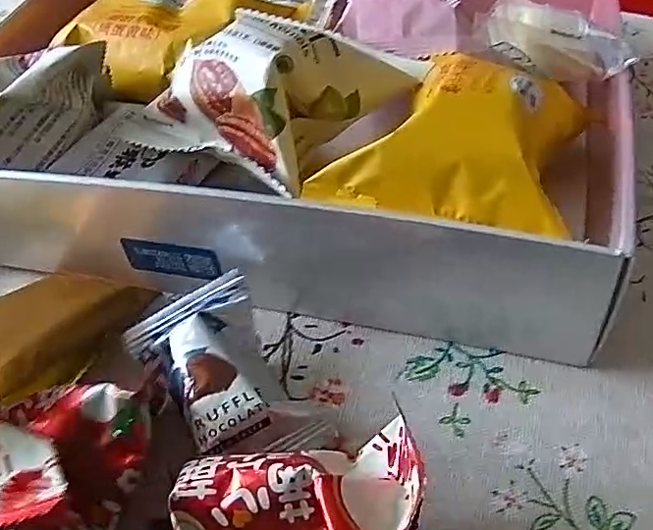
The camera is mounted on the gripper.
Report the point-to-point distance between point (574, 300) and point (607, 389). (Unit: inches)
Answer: About 1.3in, straight-line.
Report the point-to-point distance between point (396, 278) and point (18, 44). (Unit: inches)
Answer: About 8.3in, straight-line.
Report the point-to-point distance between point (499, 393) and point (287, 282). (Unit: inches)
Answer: About 2.6in, straight-line.
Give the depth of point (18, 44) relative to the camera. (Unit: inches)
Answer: Roughly 11.7in.
